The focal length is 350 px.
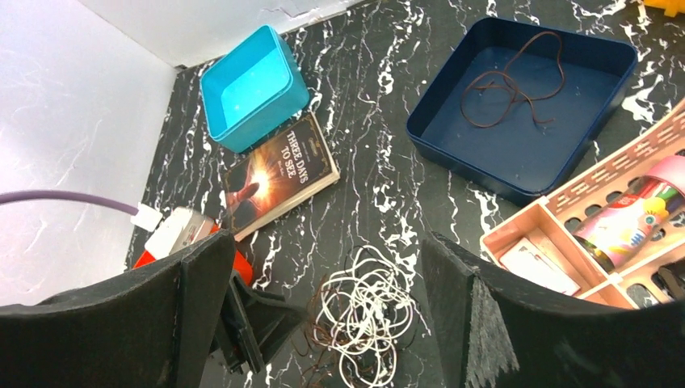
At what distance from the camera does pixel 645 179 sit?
322mm

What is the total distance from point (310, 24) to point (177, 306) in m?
0.69

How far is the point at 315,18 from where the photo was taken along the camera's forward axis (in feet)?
2.24

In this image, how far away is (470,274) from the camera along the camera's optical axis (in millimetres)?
95

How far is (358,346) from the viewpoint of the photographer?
1.424 ft

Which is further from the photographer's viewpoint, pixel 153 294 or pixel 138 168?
pixel 138 168

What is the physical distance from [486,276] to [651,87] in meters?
0.43

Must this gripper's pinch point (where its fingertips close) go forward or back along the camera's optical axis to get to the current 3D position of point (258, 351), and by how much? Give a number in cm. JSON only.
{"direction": "forward", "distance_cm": 17.2}

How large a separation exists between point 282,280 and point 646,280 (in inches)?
16.80

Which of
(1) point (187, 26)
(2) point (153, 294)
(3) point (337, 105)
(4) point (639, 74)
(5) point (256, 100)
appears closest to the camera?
(2) point (153, 294)

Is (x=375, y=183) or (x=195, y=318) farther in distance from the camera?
(x=375, y=183)

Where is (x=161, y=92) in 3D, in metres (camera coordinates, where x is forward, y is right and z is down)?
(0.863, -0.449, -0.260)

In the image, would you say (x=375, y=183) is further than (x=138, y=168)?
No

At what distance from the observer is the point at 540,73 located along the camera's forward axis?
43.6 centimetres

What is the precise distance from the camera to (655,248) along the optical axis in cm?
32.9

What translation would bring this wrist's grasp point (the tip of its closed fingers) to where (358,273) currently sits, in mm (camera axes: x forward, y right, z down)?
(319, 28, 84)

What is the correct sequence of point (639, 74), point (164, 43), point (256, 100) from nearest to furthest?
point (639, 74) → point (256, 100) → point (164, 43)

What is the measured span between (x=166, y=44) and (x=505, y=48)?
0.74 meters

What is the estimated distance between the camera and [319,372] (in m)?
0.45

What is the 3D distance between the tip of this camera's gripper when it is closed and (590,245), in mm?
287

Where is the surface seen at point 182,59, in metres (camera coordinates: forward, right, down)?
(0.859, -0.396, -0.341)

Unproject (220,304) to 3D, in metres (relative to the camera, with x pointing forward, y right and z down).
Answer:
(0.134, -0.047, 0.041)

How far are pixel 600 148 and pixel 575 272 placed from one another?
0.462 feet

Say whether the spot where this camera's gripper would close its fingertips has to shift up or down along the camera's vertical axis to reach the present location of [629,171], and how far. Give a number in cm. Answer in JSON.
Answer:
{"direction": "up", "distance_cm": 4.4}

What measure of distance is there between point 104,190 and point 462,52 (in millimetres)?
741

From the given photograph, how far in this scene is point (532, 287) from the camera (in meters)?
0.09

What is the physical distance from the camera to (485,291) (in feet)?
0.28
